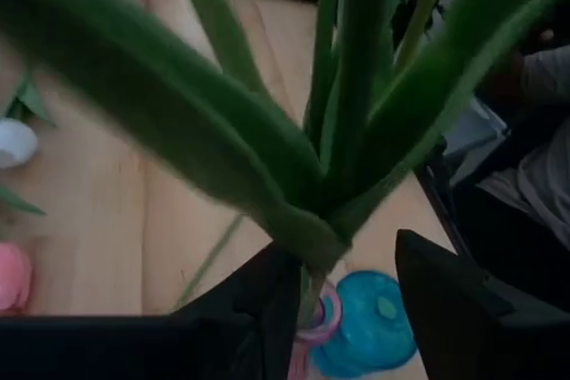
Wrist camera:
**how far away is the pink tulip at 2,266 from the camera in this shot
Answer in centimeters.**
24.2 cm

**gripper to the pink tulip at 2,266: go left or go right?**
Left

**How far is it, along the gripper's heading, from the fingertips to the white tulip at 11,141 in centimeters?**
19.6 cm

